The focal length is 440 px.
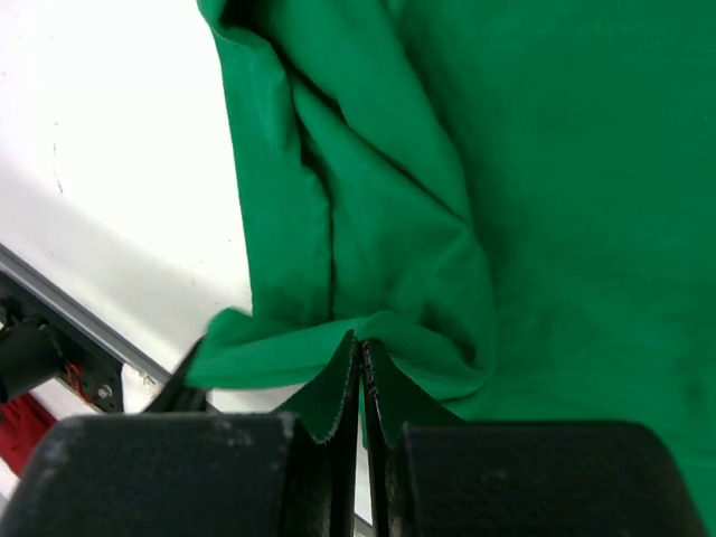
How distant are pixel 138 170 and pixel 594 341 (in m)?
0.294

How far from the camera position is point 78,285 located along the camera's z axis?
0.397m

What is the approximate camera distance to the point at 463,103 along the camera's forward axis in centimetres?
18.0

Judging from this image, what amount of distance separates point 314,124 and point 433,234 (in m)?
0.070

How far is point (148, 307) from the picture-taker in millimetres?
355

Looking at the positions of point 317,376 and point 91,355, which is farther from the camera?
point 91,355

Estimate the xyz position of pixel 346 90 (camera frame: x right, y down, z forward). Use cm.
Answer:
(-0.8, -7.3, 17.3)

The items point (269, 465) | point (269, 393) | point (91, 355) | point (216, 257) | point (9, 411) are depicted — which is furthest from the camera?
point (9, 411)

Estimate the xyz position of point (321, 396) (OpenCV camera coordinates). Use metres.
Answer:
(-0.009, 0.024, 0.088)

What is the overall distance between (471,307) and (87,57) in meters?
0.284

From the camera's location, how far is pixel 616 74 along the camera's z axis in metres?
0.153

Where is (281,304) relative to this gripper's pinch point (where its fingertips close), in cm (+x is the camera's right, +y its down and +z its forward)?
(-5.0, 0.0, 11.5)

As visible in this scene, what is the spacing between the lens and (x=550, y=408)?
0.217 m

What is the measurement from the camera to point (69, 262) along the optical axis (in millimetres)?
388

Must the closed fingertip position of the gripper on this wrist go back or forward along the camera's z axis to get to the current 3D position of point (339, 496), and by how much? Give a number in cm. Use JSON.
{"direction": "back", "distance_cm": 9.3}

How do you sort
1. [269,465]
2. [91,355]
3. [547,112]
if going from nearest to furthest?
[269,465] → [547,112] → [91,355]

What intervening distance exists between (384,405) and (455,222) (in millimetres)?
109

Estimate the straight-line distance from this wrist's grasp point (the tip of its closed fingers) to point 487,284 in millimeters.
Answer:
67

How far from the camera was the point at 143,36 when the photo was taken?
0.817 ft

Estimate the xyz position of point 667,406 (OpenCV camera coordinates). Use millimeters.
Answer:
(130, 57, 188)

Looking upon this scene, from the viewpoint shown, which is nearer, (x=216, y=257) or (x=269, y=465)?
(x=269, y=465)

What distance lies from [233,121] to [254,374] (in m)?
0.136

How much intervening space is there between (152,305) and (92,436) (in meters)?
0.354

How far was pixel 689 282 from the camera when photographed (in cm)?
16.7

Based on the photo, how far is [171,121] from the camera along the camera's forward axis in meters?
0.264

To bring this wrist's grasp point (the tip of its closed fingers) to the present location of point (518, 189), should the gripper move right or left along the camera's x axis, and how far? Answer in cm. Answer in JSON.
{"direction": "right", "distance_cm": 6.5}
